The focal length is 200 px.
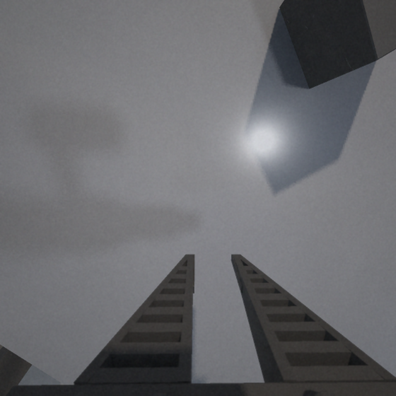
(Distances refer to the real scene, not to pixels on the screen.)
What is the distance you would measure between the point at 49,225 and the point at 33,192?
3.1 cm

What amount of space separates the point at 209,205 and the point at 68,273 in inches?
5.94

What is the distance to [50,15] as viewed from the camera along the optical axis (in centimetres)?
13.3

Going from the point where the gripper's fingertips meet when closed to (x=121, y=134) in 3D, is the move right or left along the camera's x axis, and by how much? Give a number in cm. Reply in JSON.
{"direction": "left", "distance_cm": 6.9}

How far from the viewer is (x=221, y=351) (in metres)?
0.23

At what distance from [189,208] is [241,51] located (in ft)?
0.41

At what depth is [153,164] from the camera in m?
0.16

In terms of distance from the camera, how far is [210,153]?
16.2cm

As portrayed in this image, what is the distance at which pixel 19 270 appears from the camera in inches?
7.37

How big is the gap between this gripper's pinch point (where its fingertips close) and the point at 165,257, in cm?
9.0

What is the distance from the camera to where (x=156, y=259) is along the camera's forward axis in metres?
0.19

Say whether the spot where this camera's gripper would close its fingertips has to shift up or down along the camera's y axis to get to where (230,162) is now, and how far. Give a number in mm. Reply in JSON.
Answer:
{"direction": "up", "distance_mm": 63}

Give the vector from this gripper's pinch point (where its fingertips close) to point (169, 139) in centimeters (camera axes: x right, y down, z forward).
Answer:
(-3.1, -8.0, 4.7)

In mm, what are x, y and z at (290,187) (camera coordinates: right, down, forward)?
(81, -10, 173)

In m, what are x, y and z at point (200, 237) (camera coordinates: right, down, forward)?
(0.002, 0.037, 0.184)

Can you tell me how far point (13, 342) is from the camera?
0.21 metres

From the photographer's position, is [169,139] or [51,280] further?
[51,280]

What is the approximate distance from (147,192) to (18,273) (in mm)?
150

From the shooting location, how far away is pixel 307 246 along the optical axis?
0.19 metres

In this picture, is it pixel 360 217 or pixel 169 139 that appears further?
pixel 360 217

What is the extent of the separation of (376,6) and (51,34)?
189mm

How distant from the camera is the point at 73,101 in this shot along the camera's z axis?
0.486 ft

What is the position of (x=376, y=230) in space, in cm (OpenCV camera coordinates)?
(17.0, 3.1, 18.8)

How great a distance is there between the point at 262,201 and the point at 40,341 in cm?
27.6

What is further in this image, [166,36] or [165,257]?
[165,257]
